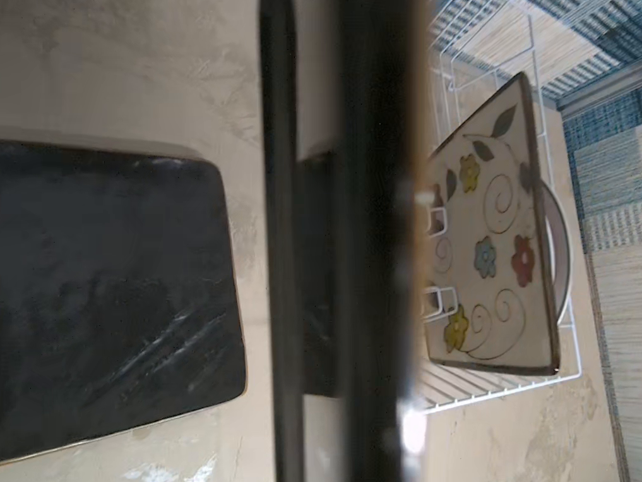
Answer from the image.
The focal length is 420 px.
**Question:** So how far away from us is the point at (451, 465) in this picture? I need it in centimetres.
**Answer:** 50 cm.

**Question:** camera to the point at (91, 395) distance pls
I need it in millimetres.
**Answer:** Looks like 300 mm.

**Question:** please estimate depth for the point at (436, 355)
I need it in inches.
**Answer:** 18 in, roughly.

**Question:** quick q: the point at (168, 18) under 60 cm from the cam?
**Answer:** Yep

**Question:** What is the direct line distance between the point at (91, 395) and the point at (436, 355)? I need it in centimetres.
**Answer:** ~34 cm

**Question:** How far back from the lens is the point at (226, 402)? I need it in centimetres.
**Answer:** 37 cm from the camera.

